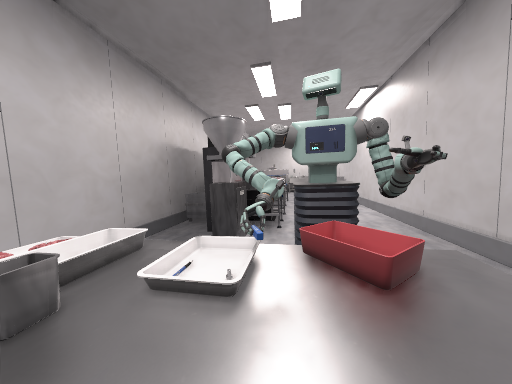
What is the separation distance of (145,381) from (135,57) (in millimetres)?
4274

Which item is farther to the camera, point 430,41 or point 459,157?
point 430,41

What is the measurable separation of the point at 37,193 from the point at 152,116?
2.226 meters

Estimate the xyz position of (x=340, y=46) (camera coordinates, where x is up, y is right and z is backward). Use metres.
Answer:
(2.402, 1.395, -3.053)

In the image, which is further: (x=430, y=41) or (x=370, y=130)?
(x=430, y=41)

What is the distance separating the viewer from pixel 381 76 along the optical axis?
13.305ft

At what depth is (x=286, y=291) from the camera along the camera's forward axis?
0.452 meters

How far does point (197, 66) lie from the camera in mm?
3446

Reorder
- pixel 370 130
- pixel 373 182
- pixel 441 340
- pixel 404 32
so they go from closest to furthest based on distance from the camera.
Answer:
pixel 441 340 < pixel 370 130 < pixel 404 32 < pixel 373 182

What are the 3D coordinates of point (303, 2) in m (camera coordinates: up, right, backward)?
(2.308, 0.578, -2.252)

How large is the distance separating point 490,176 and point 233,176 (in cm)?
303.7

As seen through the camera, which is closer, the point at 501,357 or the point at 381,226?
the point at 501,357

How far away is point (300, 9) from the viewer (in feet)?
7.476

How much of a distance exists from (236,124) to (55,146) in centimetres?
213.1

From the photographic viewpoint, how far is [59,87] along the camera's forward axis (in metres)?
2.153

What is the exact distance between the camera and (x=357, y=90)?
469.4cm

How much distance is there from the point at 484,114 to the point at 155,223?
4.973 m

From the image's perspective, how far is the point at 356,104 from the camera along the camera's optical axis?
5482 millimetres

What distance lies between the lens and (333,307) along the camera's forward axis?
1.284 feet

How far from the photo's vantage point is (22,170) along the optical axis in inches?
72.56

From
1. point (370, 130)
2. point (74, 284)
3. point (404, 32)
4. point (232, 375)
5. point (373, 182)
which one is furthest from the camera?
point (373, 182)

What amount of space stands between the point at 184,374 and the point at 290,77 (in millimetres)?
4653

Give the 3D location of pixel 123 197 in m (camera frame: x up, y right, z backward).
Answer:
(-0.087, -2.102, -2.934)
